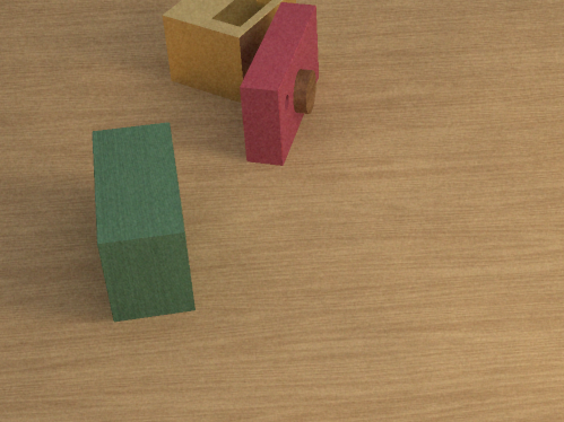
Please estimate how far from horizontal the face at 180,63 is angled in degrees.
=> 90°.
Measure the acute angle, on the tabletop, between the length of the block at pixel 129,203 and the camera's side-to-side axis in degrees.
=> 82°.
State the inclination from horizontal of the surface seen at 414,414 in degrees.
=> 0°.
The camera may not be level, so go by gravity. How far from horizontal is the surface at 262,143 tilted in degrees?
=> 90°.
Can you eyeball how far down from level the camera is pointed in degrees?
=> 40°.
